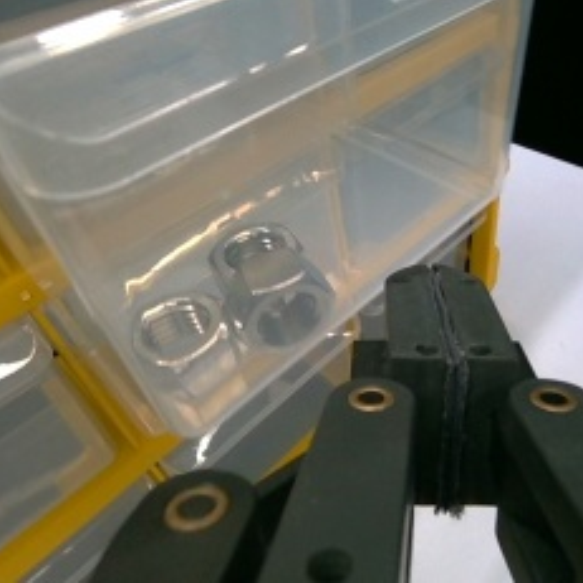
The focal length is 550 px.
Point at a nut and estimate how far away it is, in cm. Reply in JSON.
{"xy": [278, 294], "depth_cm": 23.9}
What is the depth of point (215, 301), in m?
0.213
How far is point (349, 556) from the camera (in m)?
0.050
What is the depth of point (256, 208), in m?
0.205
